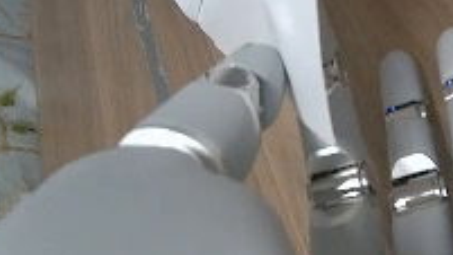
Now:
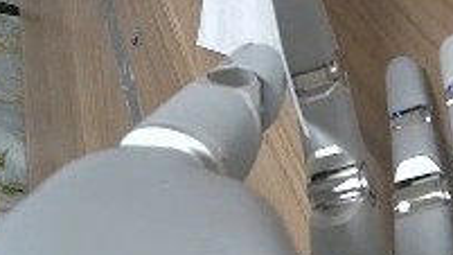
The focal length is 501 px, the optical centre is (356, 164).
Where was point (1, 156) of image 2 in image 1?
[11, 94]
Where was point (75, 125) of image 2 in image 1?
[87, 65]
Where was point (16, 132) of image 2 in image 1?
[26, 69]
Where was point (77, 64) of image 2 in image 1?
[88, 0]
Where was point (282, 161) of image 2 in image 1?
hidden
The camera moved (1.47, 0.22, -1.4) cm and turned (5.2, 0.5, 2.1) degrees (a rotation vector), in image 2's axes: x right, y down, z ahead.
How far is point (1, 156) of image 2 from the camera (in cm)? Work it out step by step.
In image 1: (11, 94)
Lens distortion: small, but non-square pixels can throw off triangulation
Depth by eye ≈ 63.5 cm
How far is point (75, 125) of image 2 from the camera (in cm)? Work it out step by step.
In image 1: (87, 65)
Lens distortion: small, but non-square pixels can throw off triangulation
Depth by eye ≈ 51.9 cm
